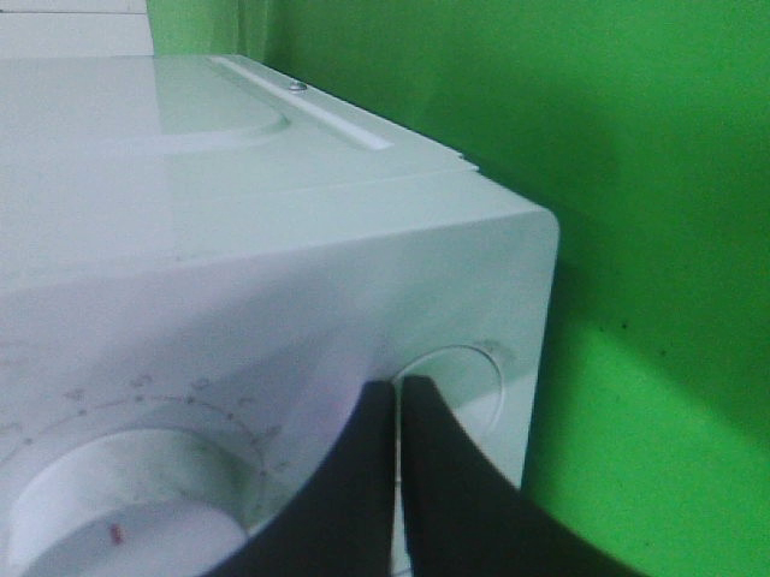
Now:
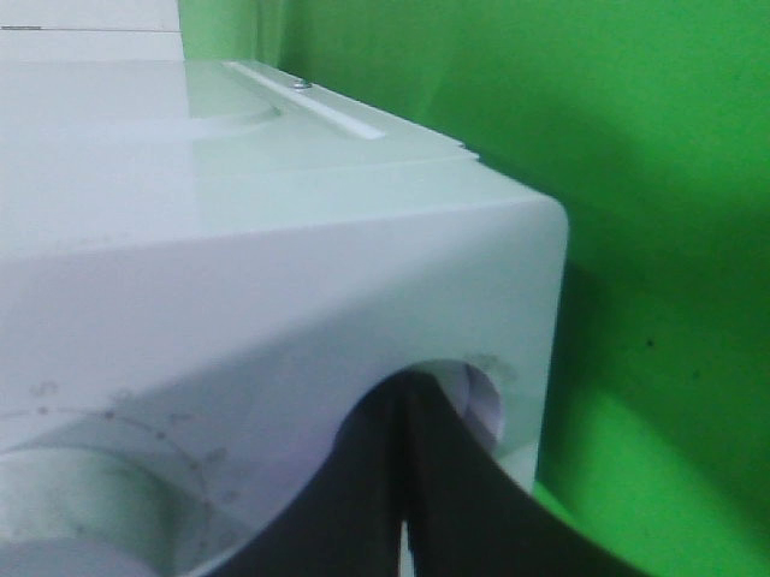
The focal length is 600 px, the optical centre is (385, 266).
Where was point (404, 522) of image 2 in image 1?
on the gripper
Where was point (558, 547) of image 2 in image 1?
on the gripper
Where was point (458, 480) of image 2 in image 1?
on the gripper
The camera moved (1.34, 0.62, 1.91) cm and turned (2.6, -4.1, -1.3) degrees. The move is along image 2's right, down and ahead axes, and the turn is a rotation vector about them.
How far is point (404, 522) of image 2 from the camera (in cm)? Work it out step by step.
Same point in image 1: it moves with the camera, so can't triangulate
Depth by eye: about 8.0 cm
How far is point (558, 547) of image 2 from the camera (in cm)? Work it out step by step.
Same point in image 1: it moves with the camera, so can't triangulate
Depth by eye: about 6.6 cm
